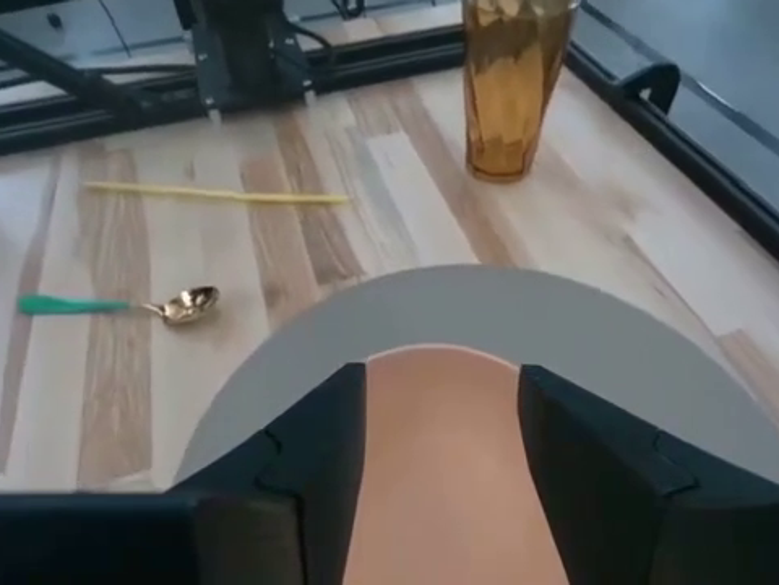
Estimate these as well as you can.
What's the spacing between the jaw tips and the bowl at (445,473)? Roughly is fine.
=> 230 mm
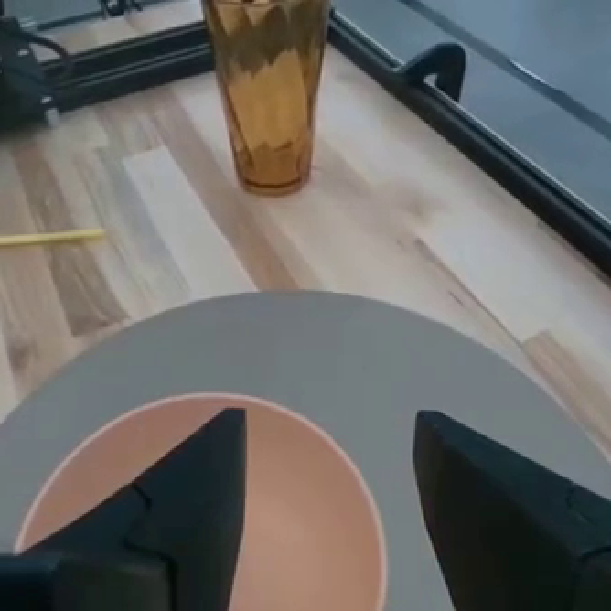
What's the spacing between the jaw tips and the bowl at (293,483)? Roughly is fine.
=> 201 mm
